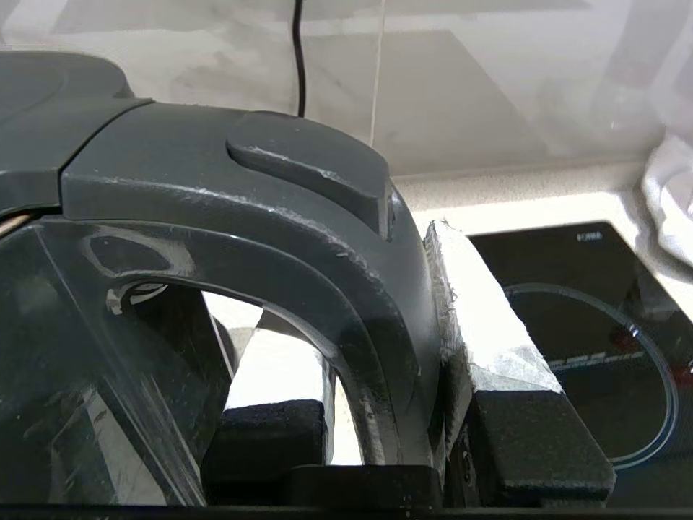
Input: how far away is the surface at [543, 55] from the camera in this shot
[1] 32.9 cm
[2] 48.7 cm
Output: 2
Input: Say whether the surface at [517, 55] sits closer to the lens than the surface at [668, 498] does.
[1] Yes
[2] No
Output: 2
Input: Depth reading at the surface at [544, 27]?
[1] 91.1 cm
[2] 46.6 cm
Output: 2
Input: The surface at [618, 261] — depth?
[1] 76.1 cm
[2] 53.9 cm
[3] 27.0 cm
[4] 38.1 cm
Output: 2
Input: is the surface at [375, 128] more distant from the lens than the surface at [657, 141]
[1] No
[2] Yes
Output: 1
